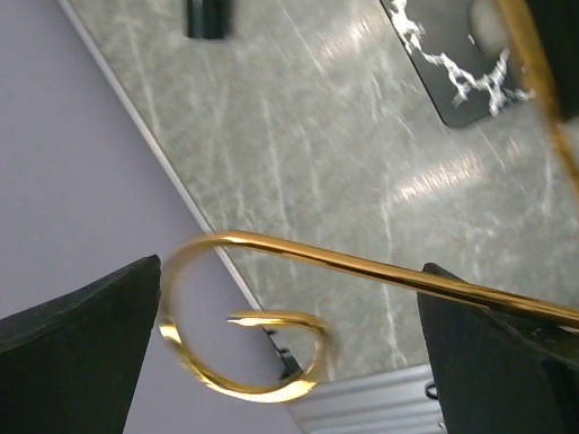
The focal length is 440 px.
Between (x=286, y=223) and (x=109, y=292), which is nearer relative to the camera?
(x=109, y=292)

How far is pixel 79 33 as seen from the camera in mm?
460

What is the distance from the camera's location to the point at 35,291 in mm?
358

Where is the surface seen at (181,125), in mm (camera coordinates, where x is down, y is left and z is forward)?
(-92, 108, 449)

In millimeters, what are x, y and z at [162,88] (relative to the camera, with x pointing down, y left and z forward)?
(-127, 125, 439)

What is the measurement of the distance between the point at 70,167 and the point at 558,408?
0.44 meters

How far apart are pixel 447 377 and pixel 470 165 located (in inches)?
11.15

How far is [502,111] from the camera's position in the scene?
33.6 centimetres

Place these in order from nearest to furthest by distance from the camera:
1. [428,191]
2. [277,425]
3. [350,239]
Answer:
1. [428,191]
2. [350,239]
3. [277,425]

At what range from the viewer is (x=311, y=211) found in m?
0.43

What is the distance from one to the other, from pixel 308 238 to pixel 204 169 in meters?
0.13

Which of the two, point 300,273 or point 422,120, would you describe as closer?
point 422,120

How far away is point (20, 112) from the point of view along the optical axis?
1.318 ft

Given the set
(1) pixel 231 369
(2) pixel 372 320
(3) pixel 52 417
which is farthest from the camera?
(1) pixel 231 369

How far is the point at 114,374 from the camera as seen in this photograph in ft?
0.38

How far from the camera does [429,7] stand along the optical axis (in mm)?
310

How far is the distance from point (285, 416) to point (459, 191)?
0.36m

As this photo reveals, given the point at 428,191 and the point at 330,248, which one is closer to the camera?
the point at 428,191

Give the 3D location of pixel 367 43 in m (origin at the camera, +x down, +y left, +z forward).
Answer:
(-0.140, -0.063, 0.353)

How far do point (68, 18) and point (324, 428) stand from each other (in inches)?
21.62

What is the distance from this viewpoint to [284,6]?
1.196 ft

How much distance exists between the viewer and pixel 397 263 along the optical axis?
42.3 cm

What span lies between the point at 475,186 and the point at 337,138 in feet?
0.41
